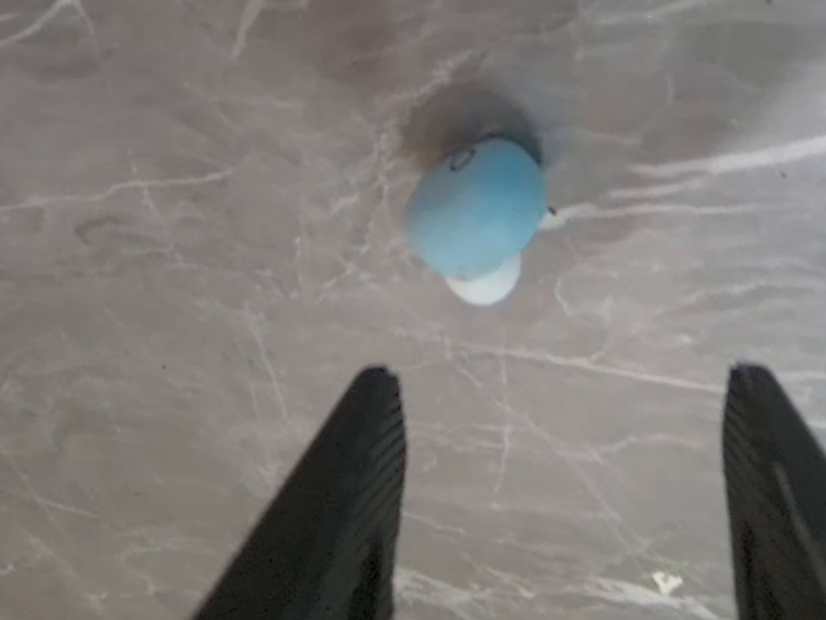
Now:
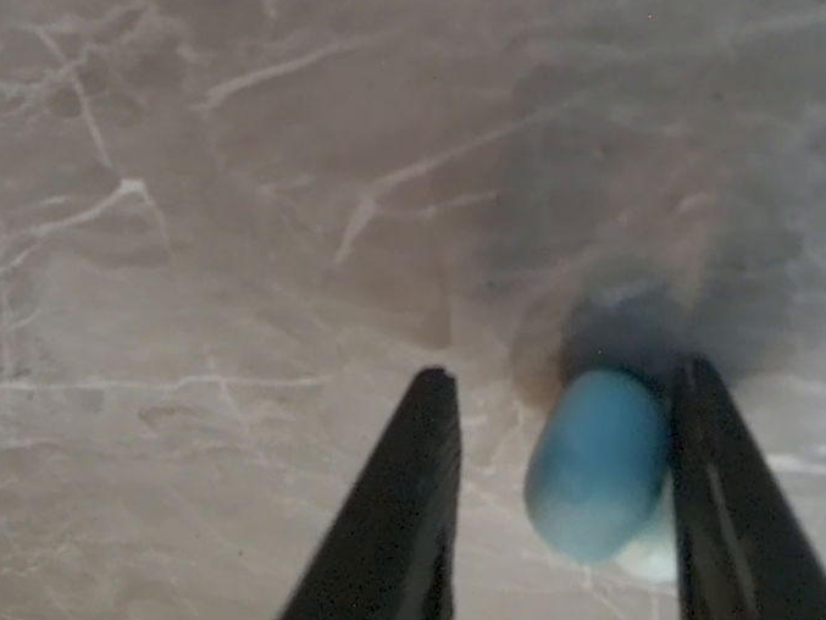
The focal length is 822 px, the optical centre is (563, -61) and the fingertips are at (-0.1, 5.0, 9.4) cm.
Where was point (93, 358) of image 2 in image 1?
[35, 175]
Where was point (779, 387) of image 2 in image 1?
[574, 139]
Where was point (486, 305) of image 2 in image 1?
[351, 85]
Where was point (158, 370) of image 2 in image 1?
[90, 181]
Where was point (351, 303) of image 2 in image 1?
[247, 94]
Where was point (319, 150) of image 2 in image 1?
out of view
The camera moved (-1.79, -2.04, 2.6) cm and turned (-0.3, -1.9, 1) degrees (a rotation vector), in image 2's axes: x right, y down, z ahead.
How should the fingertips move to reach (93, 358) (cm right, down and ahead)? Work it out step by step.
Same point in image 1: (35, 175)
Lens distortion: small
Corrected for the turn = (35, 175) rotated by (0.3, 1.9, -1) degrees = (77, 174)
Parallax in y = 174 - 358 = -184 px
Pixels from centre = 174 - (-61) = 235 px
Depth = (focal length * move down - pixels from centre * move ahead) / parallax = (822 * (-2.04) - 235 * 2.6) / (-184) = (-1676.88 - 611) / (-184) = -2287.88 / (-184) = 12.4 cm
Right of the camera: about -7.1 cm
Down from the camera: about 5.9 cm
From the fingertips = (right, down, depth) - fingertips = (-7.1, 5.9, 12.4) - (-0.1, 5.0, 9.4) = (-7.0, 0.9, 3.0) cm
Between the fingers? no
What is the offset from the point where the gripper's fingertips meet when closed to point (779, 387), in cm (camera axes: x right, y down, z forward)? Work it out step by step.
Same point in image 1: (574, 139)
Lens distortion: small
Corrected for the turn = (574, 139) rotated by (0.3, 1.9, -1) degrees = (605, 134)
Parallax in y = 134 - 387 = -253 px
Pixels from centre = 134 - (-61) = 195 px
Depth = (focal length * move down - pixels from centre * move ahead) / parallax = (822 * (-2.04) - 195 * 2.6) / (-253) = (-1676.88 - 507) / (-253) = -2183.88 / (-253) = 8.6 cm
Right of the camera: about 2.3 cm
Down from the camera: about 4.4 cm
From the fingertips = (right, down, depth) - fingertips = (2.3, 4.4, 8.6) - (-0.1, 5.0, 9.4) = (2.4, -0.6, -0.8) cm
Between the fingers? maybe
